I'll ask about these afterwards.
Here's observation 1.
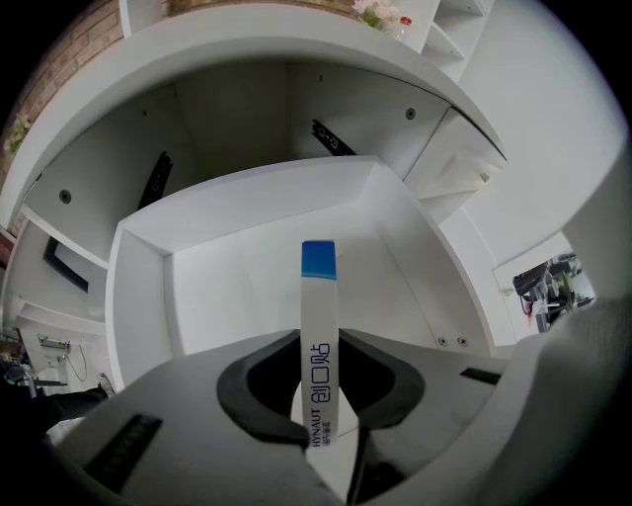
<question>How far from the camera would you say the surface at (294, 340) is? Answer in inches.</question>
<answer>3.2</answer>
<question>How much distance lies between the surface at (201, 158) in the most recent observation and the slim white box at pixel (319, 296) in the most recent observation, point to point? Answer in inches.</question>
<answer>26.8</answer>
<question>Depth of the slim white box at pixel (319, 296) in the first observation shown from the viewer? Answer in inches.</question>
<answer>3.5</answer>
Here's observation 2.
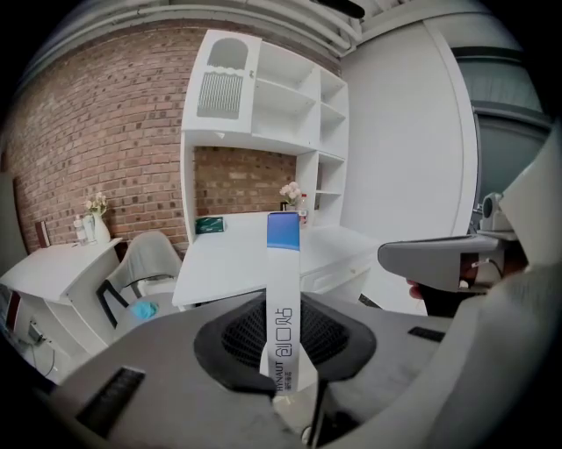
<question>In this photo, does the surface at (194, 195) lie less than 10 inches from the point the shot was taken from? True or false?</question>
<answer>false</answer>
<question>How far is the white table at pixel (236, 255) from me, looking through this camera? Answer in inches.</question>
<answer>20.0</answer>
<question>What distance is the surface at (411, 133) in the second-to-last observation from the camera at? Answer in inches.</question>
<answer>5.4</answer>
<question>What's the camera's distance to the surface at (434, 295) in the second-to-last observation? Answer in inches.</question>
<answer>5.8</answer>
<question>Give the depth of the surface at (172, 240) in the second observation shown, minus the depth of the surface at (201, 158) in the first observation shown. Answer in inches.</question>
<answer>13.3</answer>
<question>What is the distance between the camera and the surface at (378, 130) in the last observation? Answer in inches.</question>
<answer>33.0</answer>
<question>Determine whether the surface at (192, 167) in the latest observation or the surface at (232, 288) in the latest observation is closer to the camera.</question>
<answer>surface at (232, 288) in the latest observation</answer>
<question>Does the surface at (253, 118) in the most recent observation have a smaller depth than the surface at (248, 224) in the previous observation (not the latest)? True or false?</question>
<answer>false</answer>
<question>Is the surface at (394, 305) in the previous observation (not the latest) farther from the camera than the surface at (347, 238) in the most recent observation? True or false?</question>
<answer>false</answer>
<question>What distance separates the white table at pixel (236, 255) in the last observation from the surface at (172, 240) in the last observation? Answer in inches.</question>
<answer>25.0</answer>
